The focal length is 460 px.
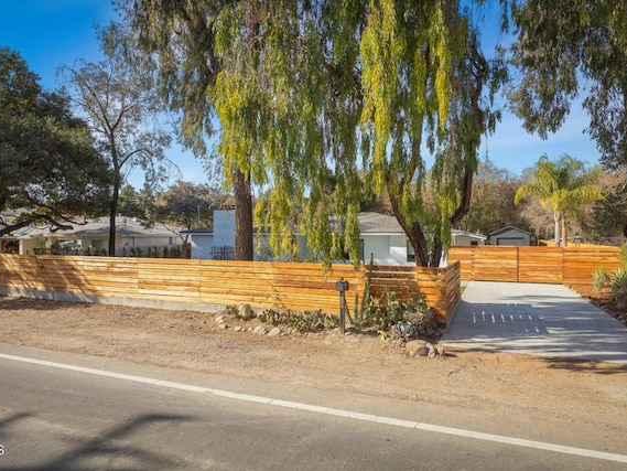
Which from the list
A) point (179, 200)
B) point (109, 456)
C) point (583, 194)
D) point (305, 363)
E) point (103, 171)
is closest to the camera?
point (109, 456)

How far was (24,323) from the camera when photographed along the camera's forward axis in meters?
10.2

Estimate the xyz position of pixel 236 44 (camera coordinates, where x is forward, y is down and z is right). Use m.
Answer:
(8.70, -3.58, -1.45)

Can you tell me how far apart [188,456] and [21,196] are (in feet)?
62.6

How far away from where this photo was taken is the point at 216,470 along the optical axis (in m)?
3.68

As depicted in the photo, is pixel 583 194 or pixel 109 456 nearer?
pixel 109 456

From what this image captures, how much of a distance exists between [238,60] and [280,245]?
3533 millimetres

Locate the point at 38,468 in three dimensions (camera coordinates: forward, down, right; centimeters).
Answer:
(364, 183, -217)

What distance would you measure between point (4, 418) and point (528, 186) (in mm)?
31048

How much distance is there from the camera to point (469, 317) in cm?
1142

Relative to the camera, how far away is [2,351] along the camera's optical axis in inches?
299

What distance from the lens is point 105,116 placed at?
2123 centimetres

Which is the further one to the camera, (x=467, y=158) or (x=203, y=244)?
(x=203, y=244)

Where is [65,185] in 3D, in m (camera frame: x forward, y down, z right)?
(19.09, -2.05, -10.27)

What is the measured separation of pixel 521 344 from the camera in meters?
8.66

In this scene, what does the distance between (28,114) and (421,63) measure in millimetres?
17940

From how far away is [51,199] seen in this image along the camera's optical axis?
65.4ft

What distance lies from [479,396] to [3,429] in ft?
16.9

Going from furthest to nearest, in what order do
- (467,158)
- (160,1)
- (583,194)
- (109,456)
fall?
(583,194)
(160,1)
(467,158)
(109,456)

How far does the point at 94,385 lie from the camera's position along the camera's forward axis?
5.82 meters

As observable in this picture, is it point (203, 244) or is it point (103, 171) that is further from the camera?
point (203, 244)

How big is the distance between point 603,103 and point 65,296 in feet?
52.3

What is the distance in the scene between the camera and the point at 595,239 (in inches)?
1131
